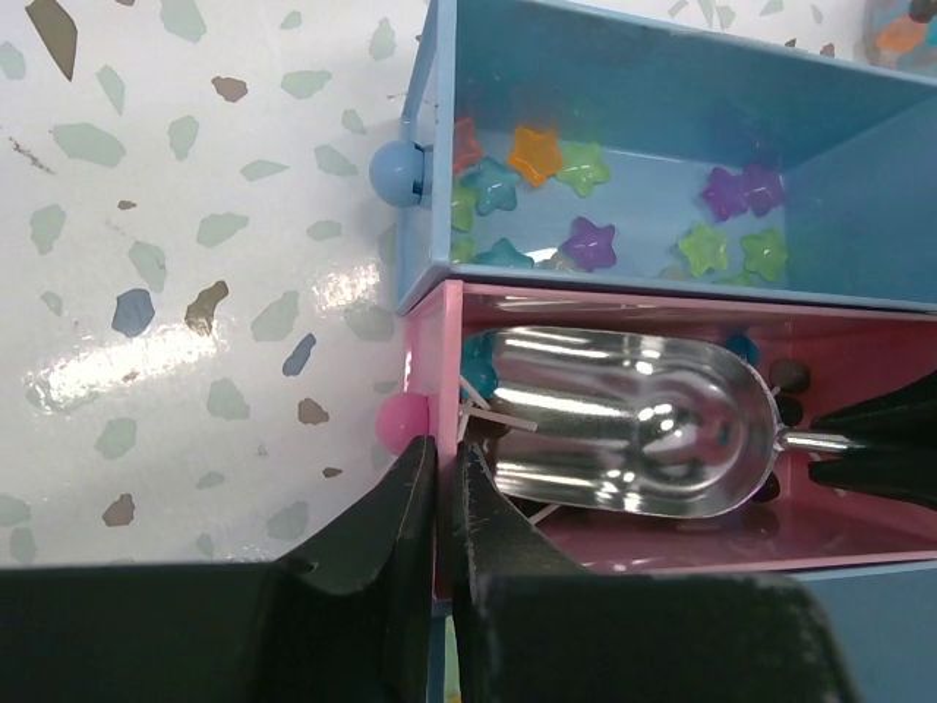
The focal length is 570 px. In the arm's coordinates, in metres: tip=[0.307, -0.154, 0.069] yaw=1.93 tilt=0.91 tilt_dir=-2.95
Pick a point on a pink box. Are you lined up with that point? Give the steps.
Pink box: pixel (864, 355)
Going straight down, the gripper lands at: (418, 432)
Gap right in the picture ≈ 0.150 m
Gap up in the picture ≈ 0.028 m
Picture right, in the arm's axes = (cos(yaw), sin(yaw)) = (cos(1.93), sin(1.93)) = (-0.352, 0.936)
Picture up, in the arm's axes = (-sin(yaw), cos(yaw)) = (-0.936, -0.352)
Move = gap right × picture right + gap up × picture up = 0.150 × (-0.352, 0.936) + 0.028 × (-0.936, -0.352) = (-0.079, 0.131) m
Target = tip + move = (0.307, -0.154) + (-0.079, 0.131) = (0.228, -0.023) m
Length of the move = √((-0.079)² + 0.131²) = 0.153 m
Lined up (within 0.02 m)? 0.153 ≥ 0.02, so no
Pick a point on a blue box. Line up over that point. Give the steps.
Blue box: pixel (675, 103)
Going straight down, the gripper lands at: (418, 432)
Gap right in the picture ≈ 0.081 m
Gap up in the picture ≈ 0.113 m
Picture right, in the arm's axes = (cos(yaw), sin(yaw)) = (cos(1.93), sin(1.93)) = (-0.352, 0.936)
Picture up, in the arm's axes = (-sin(yaw), cos(yaw)) = (-0.936, -0.352)
Move = gap right × picture right + gap up × picture up = 0.081 × (-0.352, 0.936) + 0.113 × (-0.936, -0.352) = (-0.134, 0.036) m
Target = tip + move = (0.307, -0.154) + (-0.134, 0.036) = (0.173, -0.118) m
Length of the move = √((-0.134)² + 0.036²) = 0.139 m
Lined up before the move (within 0.02 m)? 0.139 ≥ 0.02, so no
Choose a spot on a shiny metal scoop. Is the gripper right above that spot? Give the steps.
Shiny metal scoop: pixel (659, 425)
Going straight down, the gripper lands at: (418, 432)
Gap right in the picture ≈ 0.070 m
Gap up in the picture ≈ 0.005 m
Picture right, in the arm's axes = (cos(yaw), sin(yaw)) = (cos(1.93), sin(1.93)) = (-0.352, 0.936)
Picture up, in the arm's axes = (-sin(yaw), cos(yaw)) = (-0.936, -0.352)
Move = gap right × picture right + gap up × picture up = 0.070 × (-0.352, 0.936) + 0.005 × (-0.936, -0.352) = (-0.029, 0.064) m
Target = tip + move = (0.307, -0.154) + (-0.029, 0.064) = (0.278, -0.090) m
Length of the move = √((-0.029)² + 0.064²) = 0.070 m
Lined up (within 0.02 m)? 0.070 ≥ 0.02, so no
